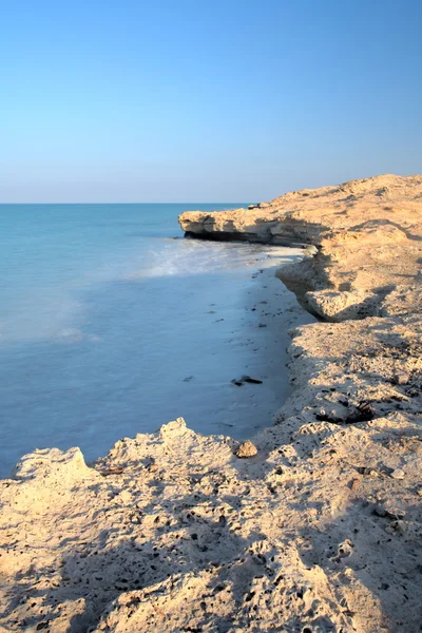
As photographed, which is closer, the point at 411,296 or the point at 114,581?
the point at 114,581

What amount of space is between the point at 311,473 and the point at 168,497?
792 millimetres

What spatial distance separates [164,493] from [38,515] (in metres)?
0.62

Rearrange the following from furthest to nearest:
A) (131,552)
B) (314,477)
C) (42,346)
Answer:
(42,346), (314,477), (131,552)

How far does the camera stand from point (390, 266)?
7.16 m

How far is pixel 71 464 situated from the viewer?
2514mm

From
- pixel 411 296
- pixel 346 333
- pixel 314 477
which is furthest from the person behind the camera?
pixel 411 296

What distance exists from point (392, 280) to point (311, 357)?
2.94m

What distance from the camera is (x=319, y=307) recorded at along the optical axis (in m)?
5.91

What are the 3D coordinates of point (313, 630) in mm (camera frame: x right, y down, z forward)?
(346, 1057, 1562)

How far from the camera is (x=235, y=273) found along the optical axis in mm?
14570

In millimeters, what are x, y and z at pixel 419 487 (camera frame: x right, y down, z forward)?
(1059, 871, 2357)

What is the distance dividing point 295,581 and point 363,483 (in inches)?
34.1

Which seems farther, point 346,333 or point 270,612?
point 346,333

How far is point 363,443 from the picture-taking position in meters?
2.78

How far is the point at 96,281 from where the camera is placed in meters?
14.6

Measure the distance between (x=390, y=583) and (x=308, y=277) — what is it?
5916 millimetres

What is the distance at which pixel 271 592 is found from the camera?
67.2 inches

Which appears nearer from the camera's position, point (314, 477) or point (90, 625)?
point (90, 625)

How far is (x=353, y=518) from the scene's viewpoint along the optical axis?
87.0 inches

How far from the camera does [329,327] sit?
16.6 ft

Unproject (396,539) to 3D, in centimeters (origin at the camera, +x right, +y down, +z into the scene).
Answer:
(83, 100, 209)

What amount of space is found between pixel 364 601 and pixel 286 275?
6.55 metres
